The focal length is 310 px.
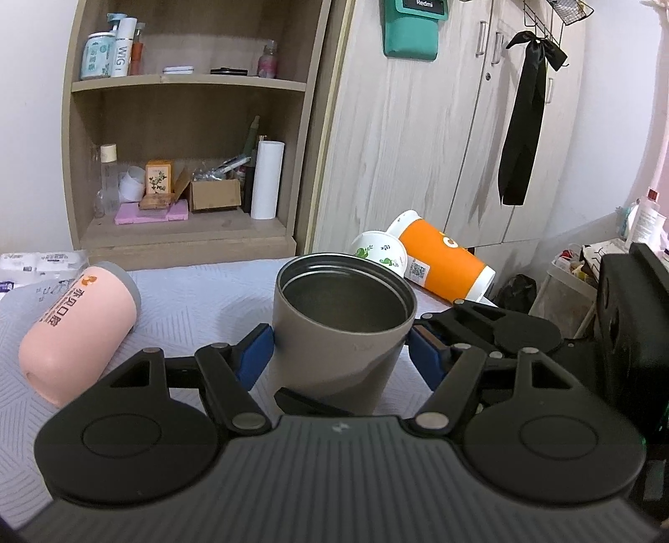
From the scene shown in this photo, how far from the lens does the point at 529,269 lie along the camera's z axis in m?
1.27

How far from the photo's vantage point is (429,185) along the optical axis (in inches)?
28.65

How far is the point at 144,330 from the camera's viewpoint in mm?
230

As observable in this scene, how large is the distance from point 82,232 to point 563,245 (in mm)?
1666

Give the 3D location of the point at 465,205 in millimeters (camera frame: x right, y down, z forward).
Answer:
(358, -149, 827)

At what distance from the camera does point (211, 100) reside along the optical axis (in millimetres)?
704

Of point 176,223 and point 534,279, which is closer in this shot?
point 176,223

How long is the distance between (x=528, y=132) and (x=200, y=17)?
895 millimetres

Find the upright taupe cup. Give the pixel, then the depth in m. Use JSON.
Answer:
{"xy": [334, 334], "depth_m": 0.124}

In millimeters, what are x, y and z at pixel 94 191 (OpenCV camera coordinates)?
(-567, -155, 549)

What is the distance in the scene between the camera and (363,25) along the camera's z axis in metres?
0.47

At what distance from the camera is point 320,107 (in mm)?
562

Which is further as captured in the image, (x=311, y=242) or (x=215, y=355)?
(x=311, y=242)

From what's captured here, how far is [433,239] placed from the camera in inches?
14.47

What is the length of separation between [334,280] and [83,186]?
0.64m

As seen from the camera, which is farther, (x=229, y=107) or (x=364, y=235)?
(x=229, y=107)

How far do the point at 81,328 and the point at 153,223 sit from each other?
1.700 ft

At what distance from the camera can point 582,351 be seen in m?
0.12
